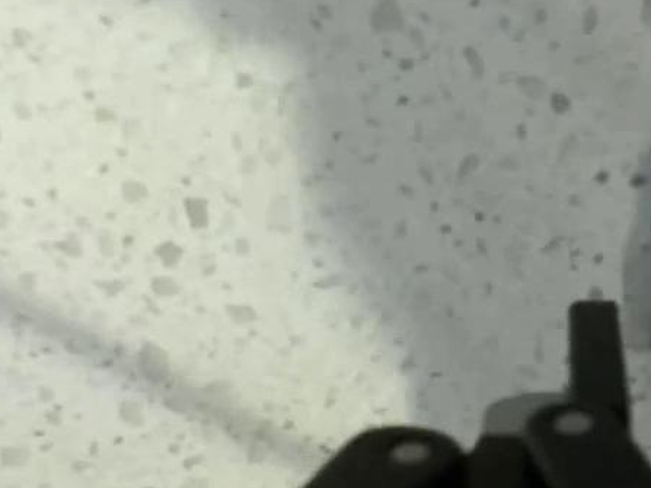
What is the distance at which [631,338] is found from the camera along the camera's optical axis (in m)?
0.179

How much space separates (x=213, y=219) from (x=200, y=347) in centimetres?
2.3

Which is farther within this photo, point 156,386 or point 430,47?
point 156,386

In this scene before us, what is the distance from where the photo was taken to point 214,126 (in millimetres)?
168

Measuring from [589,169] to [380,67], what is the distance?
37 millimetres

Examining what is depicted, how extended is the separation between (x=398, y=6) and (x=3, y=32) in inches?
2.19

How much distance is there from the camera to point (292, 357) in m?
0.183

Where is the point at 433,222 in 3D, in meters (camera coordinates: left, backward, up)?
(-0.017, -0.173, 0.004)

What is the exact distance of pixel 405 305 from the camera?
17.9cm

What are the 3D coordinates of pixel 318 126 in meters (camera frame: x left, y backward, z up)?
(0.001, -0.167, 0.018)

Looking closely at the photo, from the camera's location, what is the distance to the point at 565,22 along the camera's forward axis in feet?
0.519

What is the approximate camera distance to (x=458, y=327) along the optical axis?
0.180 meters

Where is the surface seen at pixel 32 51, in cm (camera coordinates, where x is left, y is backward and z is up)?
(4.1, -16.6, 2.7)

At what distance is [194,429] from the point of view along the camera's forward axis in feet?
0.623

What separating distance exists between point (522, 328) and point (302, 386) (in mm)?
39

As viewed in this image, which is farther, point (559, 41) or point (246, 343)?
point (246, 343)

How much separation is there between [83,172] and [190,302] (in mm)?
26

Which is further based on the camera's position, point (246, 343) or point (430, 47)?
point (246, 343)

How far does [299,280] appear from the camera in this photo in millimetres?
178

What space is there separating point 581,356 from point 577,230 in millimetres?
35

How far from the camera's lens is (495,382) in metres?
0.184
